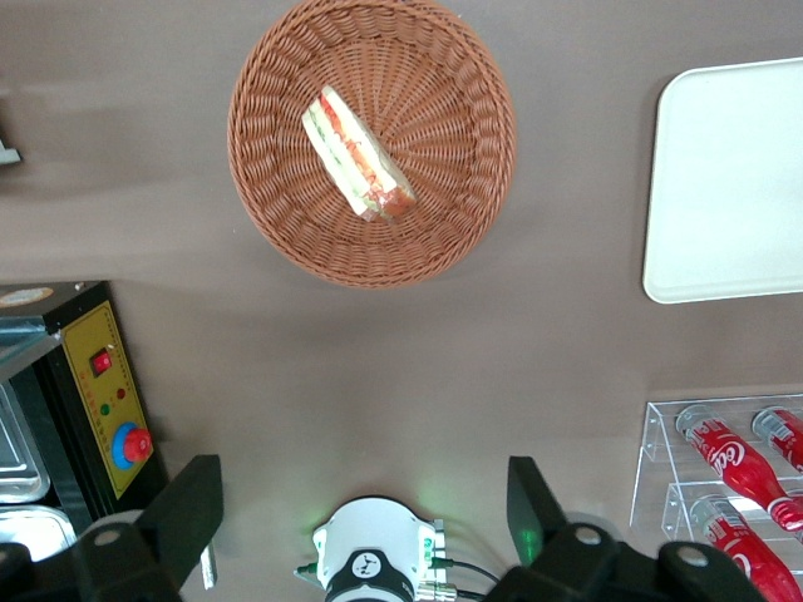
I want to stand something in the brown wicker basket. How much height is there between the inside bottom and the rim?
~4.5 cm
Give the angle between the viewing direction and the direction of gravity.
~22 deg
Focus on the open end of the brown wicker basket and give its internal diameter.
~27.4 cm
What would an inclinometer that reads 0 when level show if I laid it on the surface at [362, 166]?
~44 deg
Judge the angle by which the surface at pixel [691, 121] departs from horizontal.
~1 deg
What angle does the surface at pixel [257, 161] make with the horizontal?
~59 deg
